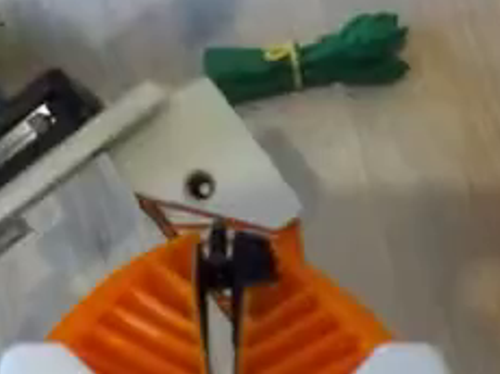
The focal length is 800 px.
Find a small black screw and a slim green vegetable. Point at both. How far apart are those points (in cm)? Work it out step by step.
Small black screw: pixel (238, 262), depth: about 17.9 cm
Slim green vegetable: pixel (309, 53), depth: about 39.9 cm
Gap in the image plane: about 11.1 cm
Depth gap = 39.9 - 17.9 = 22.0 cm
Distance = sqrt(gap in the image plane^2 + depth gap^2) = sqrt(11.1^2 + 22.0^2) = 24.6 cm
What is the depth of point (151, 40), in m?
0.435
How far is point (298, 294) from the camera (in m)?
0.174
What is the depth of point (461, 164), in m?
0.407
